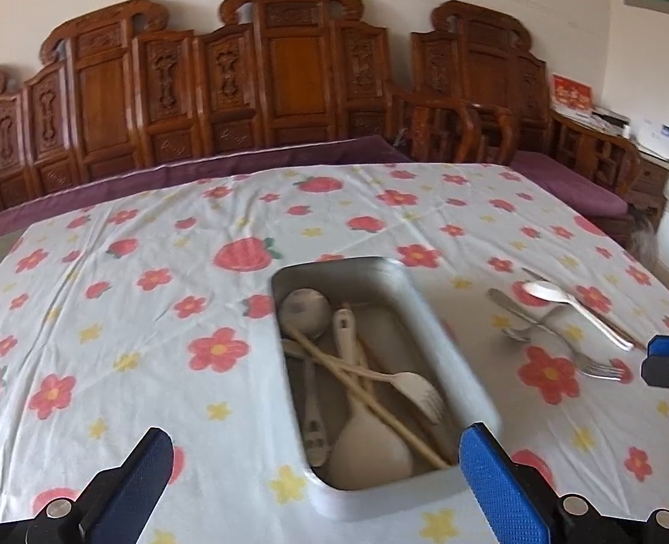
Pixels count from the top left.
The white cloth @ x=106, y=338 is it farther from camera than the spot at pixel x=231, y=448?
yes
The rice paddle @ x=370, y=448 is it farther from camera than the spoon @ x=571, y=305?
no
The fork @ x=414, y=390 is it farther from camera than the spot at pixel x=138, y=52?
no
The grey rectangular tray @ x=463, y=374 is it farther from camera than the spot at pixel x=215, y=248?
no
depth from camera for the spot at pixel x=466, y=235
The camera is 49.9 centimeters from the spot at pixel x=466, y=235.
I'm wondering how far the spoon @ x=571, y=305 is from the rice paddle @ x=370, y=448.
They're about 31.3 centimeters apart.
